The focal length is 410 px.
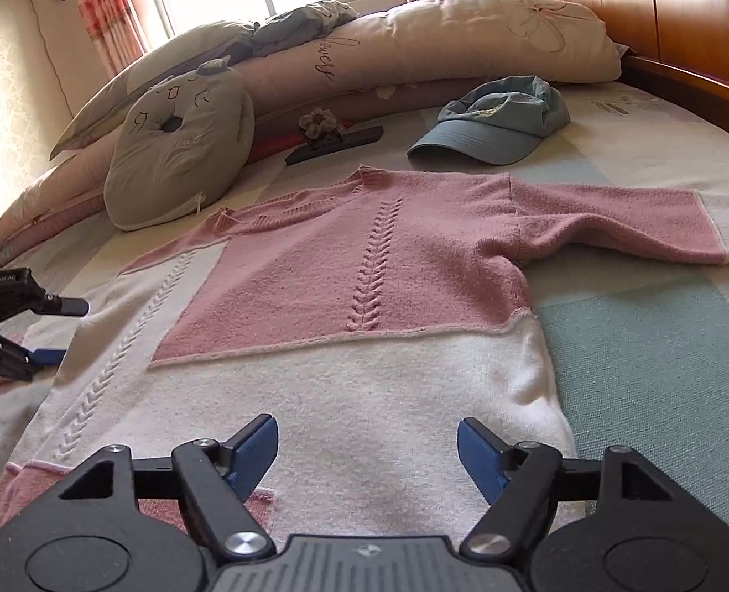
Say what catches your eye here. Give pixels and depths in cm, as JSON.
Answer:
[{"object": "bed", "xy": [659, 358], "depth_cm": 18.1}, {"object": "sweater", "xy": [360, 292], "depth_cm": 29.1}]

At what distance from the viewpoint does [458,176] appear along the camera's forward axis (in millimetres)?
406

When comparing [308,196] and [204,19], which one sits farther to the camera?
[204,19]

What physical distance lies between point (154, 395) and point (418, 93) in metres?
0.703

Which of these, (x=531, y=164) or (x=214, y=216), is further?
(x=214, y=216)

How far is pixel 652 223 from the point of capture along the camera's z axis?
270mm

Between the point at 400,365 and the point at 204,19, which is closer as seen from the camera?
the point at 400,365

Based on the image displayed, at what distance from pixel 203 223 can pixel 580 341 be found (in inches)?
17.84

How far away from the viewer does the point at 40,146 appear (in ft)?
5.760

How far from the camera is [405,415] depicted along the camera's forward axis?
20.0 cm

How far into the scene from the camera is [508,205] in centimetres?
32.9

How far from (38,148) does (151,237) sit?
2.116 meters

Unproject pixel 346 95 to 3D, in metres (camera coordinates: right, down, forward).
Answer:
(-0.035, -0.391, 0.739)

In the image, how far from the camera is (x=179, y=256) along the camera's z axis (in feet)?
1.524

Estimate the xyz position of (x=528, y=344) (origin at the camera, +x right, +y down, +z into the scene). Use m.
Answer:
(0.087, 0.025, 0.206)

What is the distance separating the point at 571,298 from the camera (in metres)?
0.237

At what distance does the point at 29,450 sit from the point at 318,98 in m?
0.728

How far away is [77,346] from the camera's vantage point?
347 millimetres
